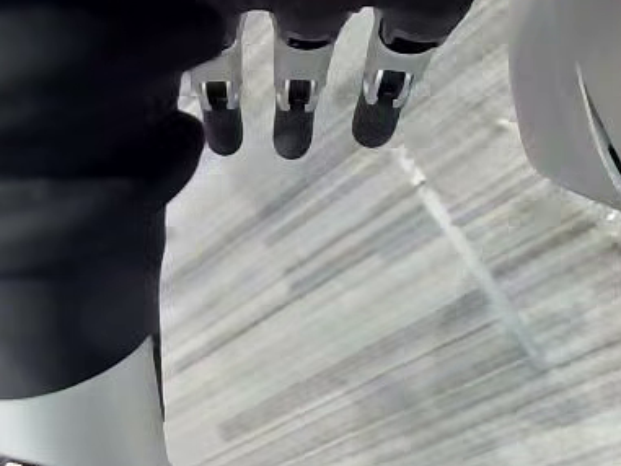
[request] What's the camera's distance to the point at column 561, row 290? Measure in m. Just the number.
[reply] 0.544
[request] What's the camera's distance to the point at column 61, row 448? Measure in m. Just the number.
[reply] 0.062
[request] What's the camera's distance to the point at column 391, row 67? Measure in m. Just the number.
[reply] 0.142
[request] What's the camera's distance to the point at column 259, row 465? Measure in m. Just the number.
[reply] 0.720
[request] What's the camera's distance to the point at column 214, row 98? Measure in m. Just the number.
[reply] 0.151
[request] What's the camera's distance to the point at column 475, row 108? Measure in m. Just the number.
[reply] 0.554
